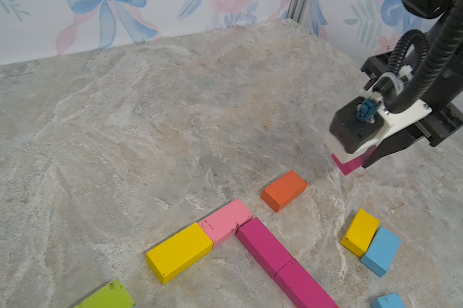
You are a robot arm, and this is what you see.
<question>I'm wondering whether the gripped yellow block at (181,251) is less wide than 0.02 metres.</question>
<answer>no</answer>
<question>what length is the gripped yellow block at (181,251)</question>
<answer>approx. 0.062 metres</answer>
